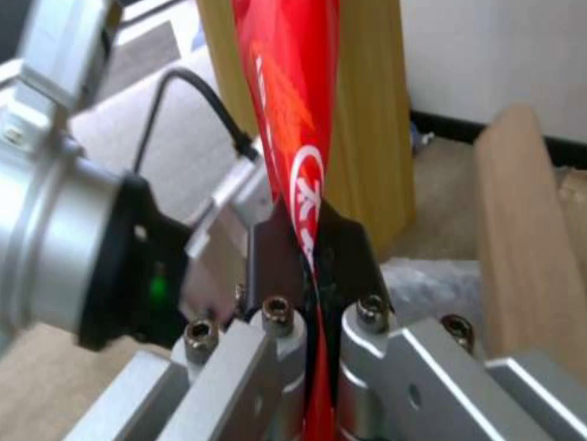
Depth ordering question: the spot at pixel (x=563, y=96) in front of the spot at pixel (x=227, y=82) relative to the camera?
[A] No
[B] Yes
[A]

Depth ordering question: the spot at pixel (x=373, y=222) in front of the spot at pixel (x=344, y=110) relative to the camera?
[A] Yes
[B] No
[B]

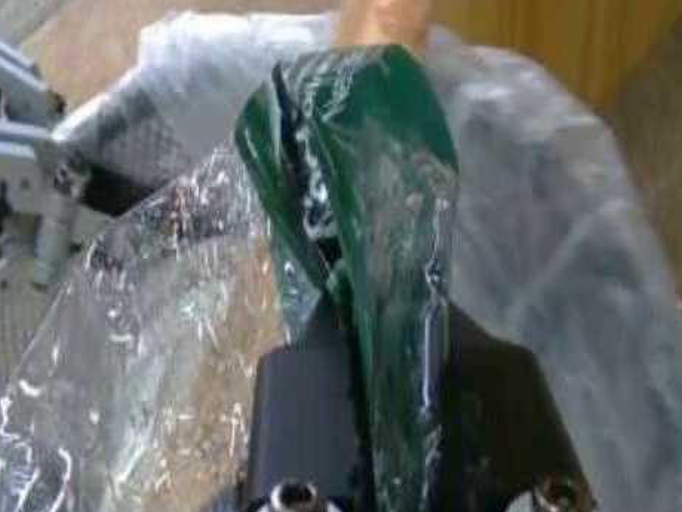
Depth ordering question: the spot at pixel (x=175, y=98) in front of the crumpled green wrapper seen at (x=365, y=196) relative to the camera?
[A] No
[B] Yes
[A]

Depth ordering question: the spot at pixel (x=11, y=21) in front of the spot at pixel (x=426, y=202) relative to the camera?
[A] No
[B] Yes
[A]

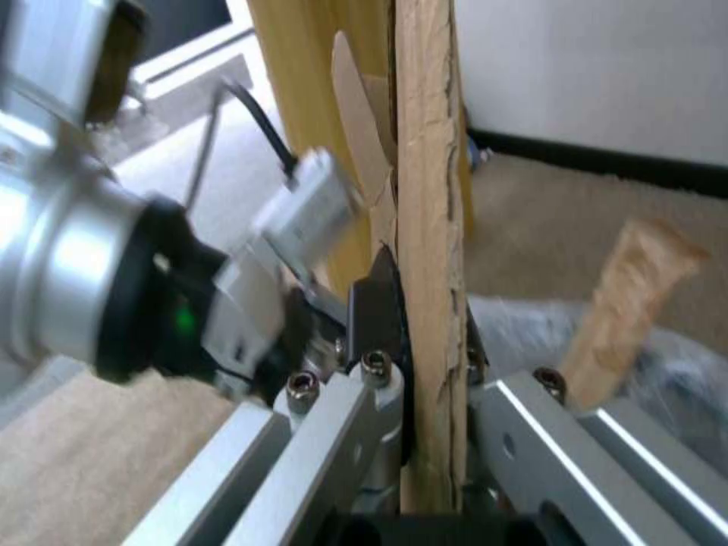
Depth ordering question: the spot at pixel (x=587, y=39) in front of the spot at pixel (x=262, y=359) relative to the camera?
[A] No
[B] Yes
[A]

Depth ordering question: the spot at pixel (x=608, y=65) in front of the spot at pixel (x=30, y=361) relative to the camera?
[A] No
[B] Yes
[A]

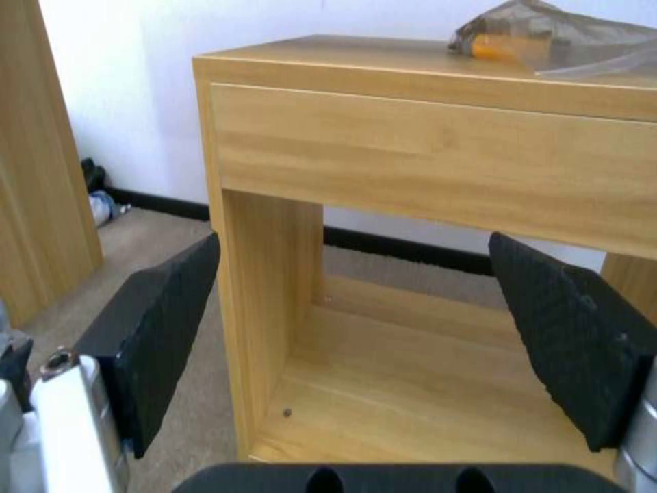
Depth ordering question: the spot at pixel (x=144, y=121) in front of the low open wooden cabinet seen at (x=438, y=158) relative to the camera?
[A] Yes
[B] No
[B]

Depth ordering question: the spot at pixel (x=211, y=268) in front of the spot at pixel (x=352, y=292) relative to the camera?
[A] No
[B] Yes
[B]

